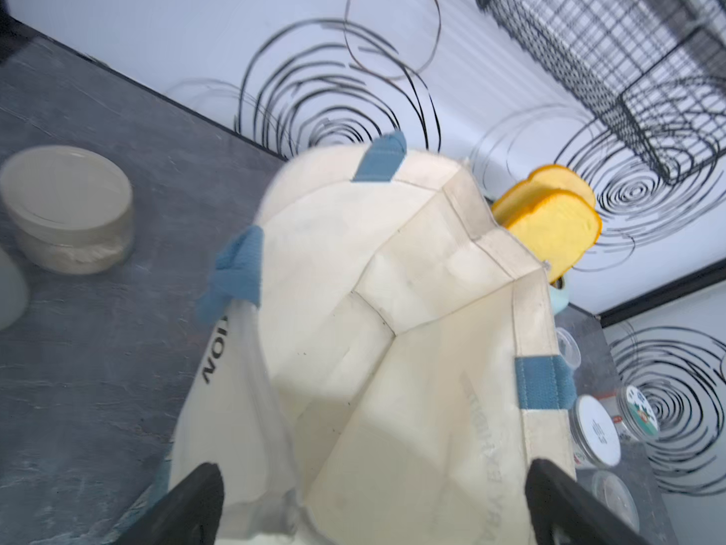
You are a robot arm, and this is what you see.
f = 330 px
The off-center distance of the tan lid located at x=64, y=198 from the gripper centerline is 238 mm left.
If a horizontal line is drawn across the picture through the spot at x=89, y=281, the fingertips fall below it.
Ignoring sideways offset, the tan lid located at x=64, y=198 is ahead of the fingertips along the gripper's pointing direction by 197 mm.
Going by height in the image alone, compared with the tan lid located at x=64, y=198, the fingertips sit lower.
